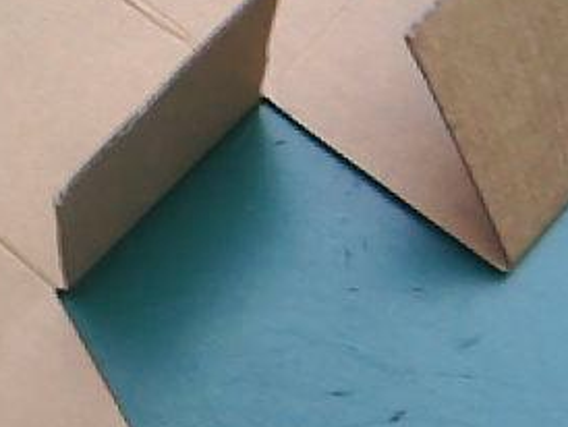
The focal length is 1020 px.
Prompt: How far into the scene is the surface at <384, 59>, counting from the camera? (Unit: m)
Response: The surface at <384, 59> sits about 0.360 meters away.

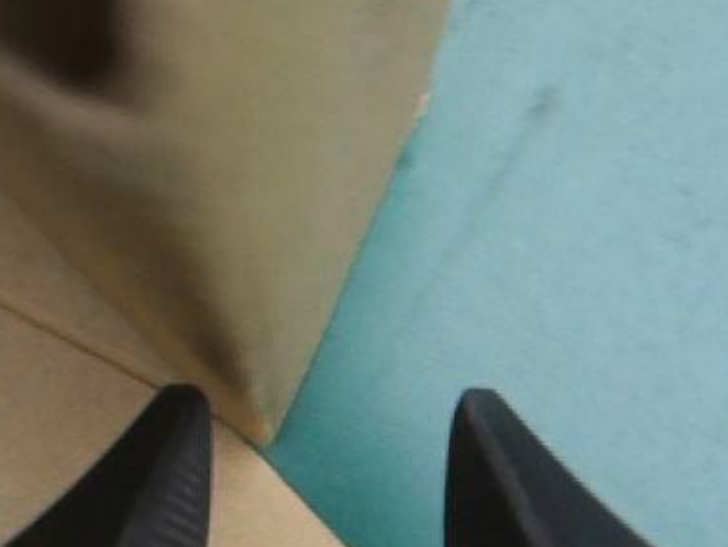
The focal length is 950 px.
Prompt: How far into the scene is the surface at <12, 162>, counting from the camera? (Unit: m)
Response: The surface at <12, 162> sits about 0.216 meters away.

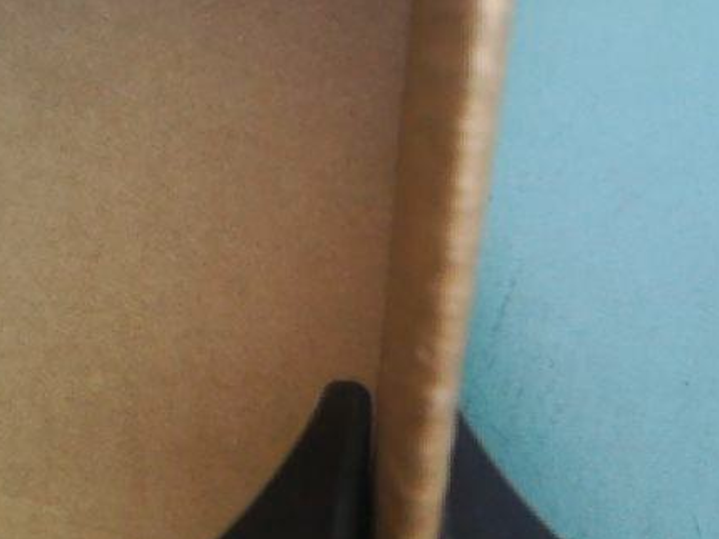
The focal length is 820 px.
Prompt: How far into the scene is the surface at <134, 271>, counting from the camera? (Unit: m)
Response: The surface at <134, 271> sits about 0.163 meters away.

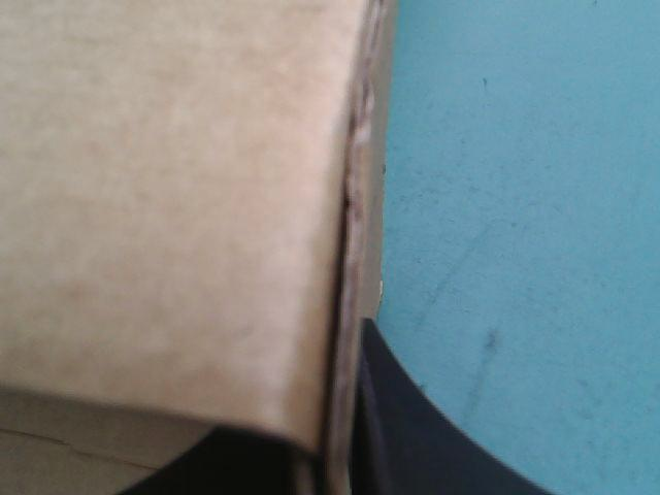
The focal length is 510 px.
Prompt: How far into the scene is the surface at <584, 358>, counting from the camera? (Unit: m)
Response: The surface at <584, 358> sits about 0.217 meters away.

